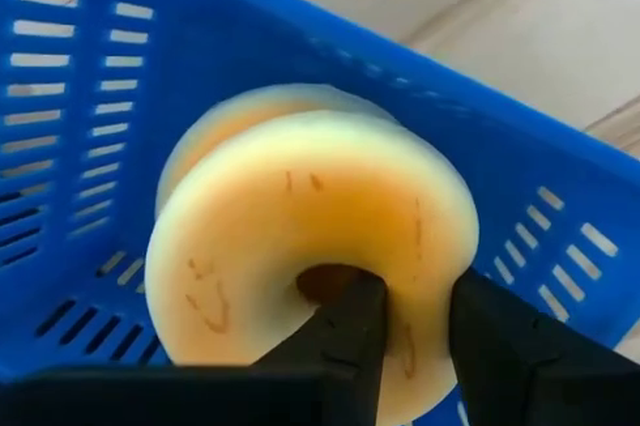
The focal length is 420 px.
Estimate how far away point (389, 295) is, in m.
0.09
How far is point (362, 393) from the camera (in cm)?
6.1
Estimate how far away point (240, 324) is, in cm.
9.4
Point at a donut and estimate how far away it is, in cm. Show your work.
Location: (325, 190)
Opposite edges: (167, 204), (449, 296)
Span in pixels = √((449 - 167)² + (296 - 204)²) = 297 px
True span ≈ 6.2 cm
Depth = focal length × true span / span in pixels = 420 × 6.2 / 297 = 8.8 cm
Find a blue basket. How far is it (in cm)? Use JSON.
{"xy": [192, 34], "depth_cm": 12.6}
